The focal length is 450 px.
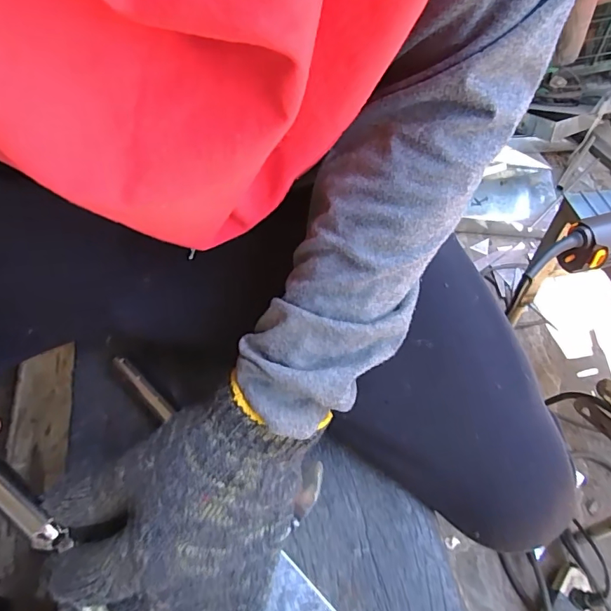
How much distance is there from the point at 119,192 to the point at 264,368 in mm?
116

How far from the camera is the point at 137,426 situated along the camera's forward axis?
0.389 meters

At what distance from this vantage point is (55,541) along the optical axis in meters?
0.313

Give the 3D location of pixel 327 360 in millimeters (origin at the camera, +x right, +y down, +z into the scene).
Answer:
(16, 30, 272)

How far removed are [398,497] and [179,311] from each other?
0.729 feet

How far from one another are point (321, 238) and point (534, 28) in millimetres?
147

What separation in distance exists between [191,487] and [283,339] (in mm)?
92

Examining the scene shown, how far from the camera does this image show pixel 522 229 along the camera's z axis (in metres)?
0.981

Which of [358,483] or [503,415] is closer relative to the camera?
[503,415]

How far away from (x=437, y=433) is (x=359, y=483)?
77 millimetres

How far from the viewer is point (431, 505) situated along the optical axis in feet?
1.113

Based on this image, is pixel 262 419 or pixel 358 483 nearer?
pixel 262 419

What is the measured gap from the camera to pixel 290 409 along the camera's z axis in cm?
27.0

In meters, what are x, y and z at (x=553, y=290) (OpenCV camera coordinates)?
(0.542, -0.034, 0.894)

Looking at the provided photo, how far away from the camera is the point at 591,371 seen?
0.786m

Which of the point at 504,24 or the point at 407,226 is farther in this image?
the point at 407,226

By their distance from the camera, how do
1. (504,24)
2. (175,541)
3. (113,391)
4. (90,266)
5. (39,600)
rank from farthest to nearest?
(39,600)
(113,391)
(90,266)
(175,541)
(504,24)

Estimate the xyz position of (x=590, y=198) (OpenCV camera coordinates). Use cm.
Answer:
(36.7, -13.8, 50.9)

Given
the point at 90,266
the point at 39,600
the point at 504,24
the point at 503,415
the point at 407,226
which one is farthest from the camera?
the point at 39,600

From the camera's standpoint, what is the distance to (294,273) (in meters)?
0.274

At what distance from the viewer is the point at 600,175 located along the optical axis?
3.487 feet

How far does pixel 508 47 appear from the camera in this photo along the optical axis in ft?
0.573

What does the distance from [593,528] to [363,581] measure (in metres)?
0.446
